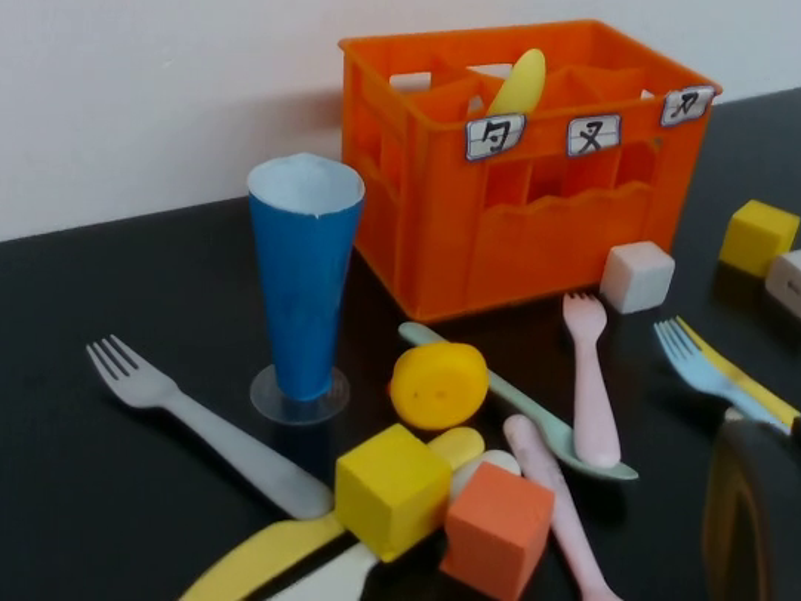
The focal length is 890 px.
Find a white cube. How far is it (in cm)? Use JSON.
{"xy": [637, 276], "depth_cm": 55.2}
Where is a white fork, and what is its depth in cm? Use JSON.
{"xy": [133, 379], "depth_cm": 46.3}
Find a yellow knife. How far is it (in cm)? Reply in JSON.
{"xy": [265, 555], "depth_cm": 38.0}
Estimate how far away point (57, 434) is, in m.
0.436
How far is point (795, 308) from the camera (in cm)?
58.2
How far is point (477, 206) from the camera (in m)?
0.509
